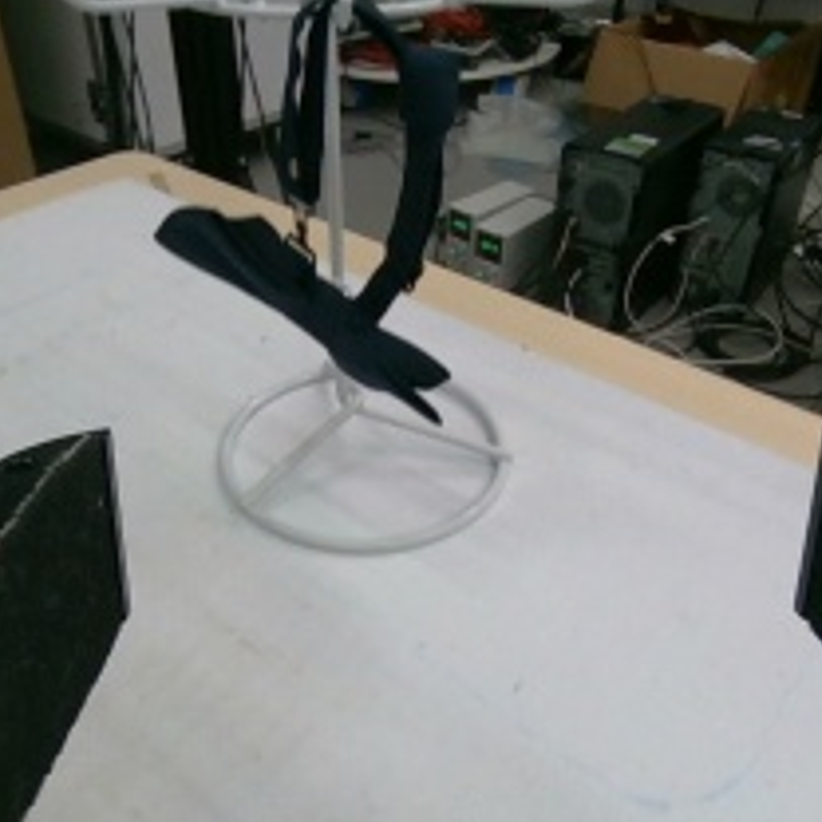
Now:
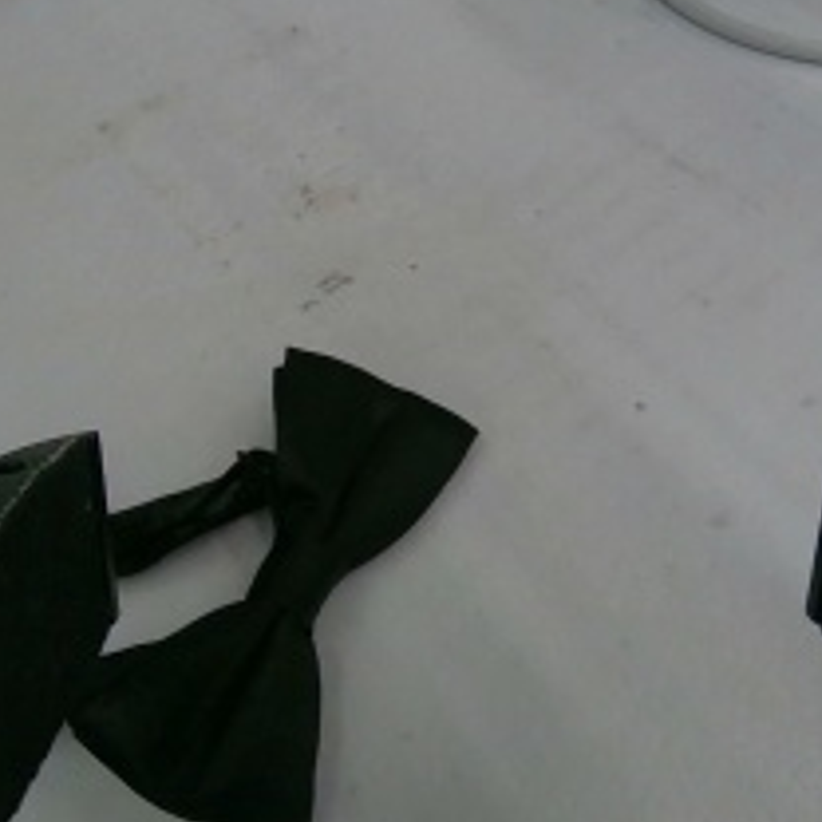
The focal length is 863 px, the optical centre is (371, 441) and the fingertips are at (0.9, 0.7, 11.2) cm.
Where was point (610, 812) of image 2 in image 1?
out of view
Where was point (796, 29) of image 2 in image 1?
[330, 529]
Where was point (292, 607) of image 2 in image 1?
out of view
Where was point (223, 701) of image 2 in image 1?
out of view
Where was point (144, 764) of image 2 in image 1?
out of view
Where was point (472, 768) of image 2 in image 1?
out of view
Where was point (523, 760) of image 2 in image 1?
out of view
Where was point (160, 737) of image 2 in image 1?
out of view
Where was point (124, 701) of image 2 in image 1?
out of view
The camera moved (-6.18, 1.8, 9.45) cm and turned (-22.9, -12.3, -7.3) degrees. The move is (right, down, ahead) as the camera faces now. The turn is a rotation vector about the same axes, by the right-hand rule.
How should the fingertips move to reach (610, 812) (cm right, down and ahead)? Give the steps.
Same point in image 1: out of view, so can't triangulate
Depth ≈ 15.8 cm
Right of the camera = (x - centre x) * depth / focal length = (610 - 371) * 15.8 / 863 = 4.4 cm
Down from the camera = (y - centre y) * depth / focal length = (812 - 441) * 15.8 / 863 = 6.8 cm
Offset = (right, down, depth) - fingertips = (4.4, 6.8, 15.8) - (0.9, 0.7, 11.2) = (3.5, 6.1, 4.6) cm
Between the fingers? no
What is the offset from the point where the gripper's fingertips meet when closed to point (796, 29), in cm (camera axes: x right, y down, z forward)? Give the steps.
Same point in image 1: (330, 529)
Lens distortion: small
With the camera's turn undone = (330, 529) rotated by (22.9, 12.3, 7.3) degrees = (533, 180)
Parallax in x = 533 - 796 = -263 px
Pixels from centre = 533 - 371 = 162 px
Depth = (focal length * move right - pixels from centre * move ahead) / parallax = (863 * (-6.18) - 162 * 9.45) / (-263) = (-5333.34 - 1530.9) / (-263) = -6864.24 / (-263) = 26.1 cm
Right of the camera ≈ 13.0 cm
Down from the camera ≈ -12.6 cm
Offset = (right, down, depth) - fingertips = (13.0, -12.6, 26.1) - (0.9, 0.7, 11.2) = (12.1, -13.3, 14.9) cm
Between the fingers? no
